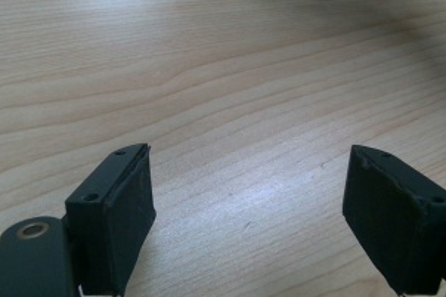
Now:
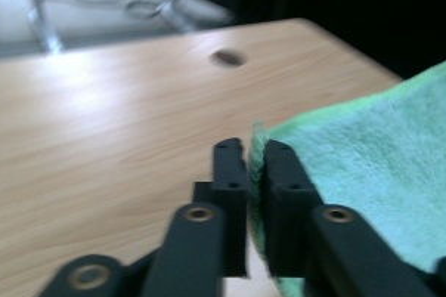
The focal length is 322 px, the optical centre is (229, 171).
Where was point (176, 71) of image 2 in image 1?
out of view
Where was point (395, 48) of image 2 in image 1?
out of view
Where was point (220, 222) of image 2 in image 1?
on the gripper
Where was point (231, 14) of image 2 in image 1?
out of view
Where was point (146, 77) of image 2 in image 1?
out of view
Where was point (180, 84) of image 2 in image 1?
out of view
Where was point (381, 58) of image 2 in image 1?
out of view
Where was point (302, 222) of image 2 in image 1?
on the gripper
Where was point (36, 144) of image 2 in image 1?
out of view
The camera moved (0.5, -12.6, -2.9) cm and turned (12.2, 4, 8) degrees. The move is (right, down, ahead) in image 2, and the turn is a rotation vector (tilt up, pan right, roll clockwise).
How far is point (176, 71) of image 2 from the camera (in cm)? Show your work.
In image 1: out of view, so can't triangulate
Depth ≈ 42.6 cm
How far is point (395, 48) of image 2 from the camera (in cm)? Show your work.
In image 1: out of view, so can't triangulate
Depth ≈ 76.8 cm
